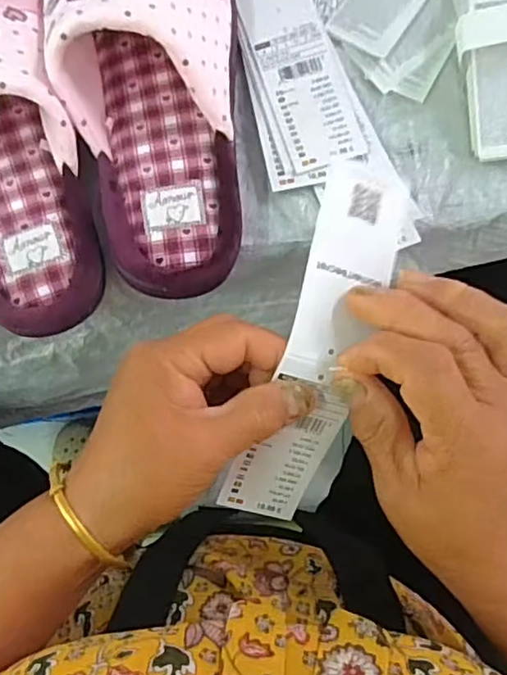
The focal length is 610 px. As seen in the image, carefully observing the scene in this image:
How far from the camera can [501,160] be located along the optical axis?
37.1 centimetres

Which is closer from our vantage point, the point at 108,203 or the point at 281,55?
the point at 108,203

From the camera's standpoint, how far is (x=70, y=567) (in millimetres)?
262

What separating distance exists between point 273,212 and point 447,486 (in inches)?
7.79

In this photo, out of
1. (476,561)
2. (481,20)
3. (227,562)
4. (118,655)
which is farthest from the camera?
(481,20)

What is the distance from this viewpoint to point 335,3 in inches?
15.98

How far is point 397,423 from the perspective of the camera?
27.2cm

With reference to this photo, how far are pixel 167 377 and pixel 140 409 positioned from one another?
19mm

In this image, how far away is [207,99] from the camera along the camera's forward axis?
1.150ft

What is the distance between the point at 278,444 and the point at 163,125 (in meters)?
0.193

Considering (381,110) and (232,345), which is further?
(381,110)

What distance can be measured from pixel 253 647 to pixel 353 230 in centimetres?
19.2

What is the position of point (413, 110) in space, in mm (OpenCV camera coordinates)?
(94, -132, 392)

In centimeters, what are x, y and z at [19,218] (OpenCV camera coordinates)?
(-13.4, -6.6, 35.4)

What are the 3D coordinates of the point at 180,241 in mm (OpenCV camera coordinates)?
(-41, -52, 348)

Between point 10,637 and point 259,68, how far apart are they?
1.128 feet

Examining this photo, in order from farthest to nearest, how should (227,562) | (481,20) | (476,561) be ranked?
(481,20) → (227,562) → (476,561)

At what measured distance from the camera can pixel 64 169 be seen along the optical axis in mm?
355

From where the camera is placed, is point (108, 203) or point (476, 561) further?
point (108, 203)

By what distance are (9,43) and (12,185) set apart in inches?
2.74

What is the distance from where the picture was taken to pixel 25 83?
328 mm

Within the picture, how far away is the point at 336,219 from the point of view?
0.294m

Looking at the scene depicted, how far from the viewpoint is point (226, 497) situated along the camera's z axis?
1.050 ft
